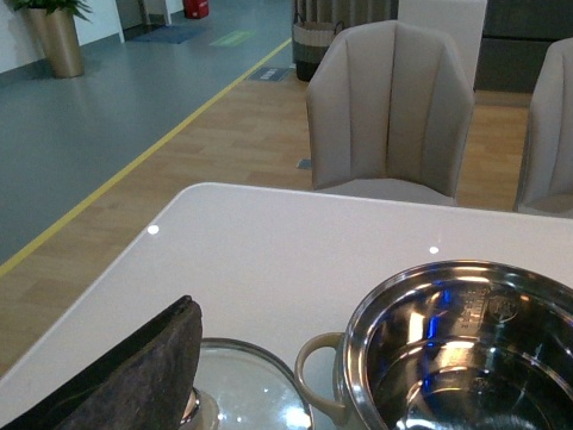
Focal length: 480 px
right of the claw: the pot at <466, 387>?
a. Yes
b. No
a
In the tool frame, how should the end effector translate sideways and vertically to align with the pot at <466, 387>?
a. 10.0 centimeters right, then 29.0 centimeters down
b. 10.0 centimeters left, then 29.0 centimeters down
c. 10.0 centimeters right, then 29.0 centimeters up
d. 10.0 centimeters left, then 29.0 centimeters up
a
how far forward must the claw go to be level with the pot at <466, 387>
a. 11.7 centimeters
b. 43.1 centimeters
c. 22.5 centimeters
c
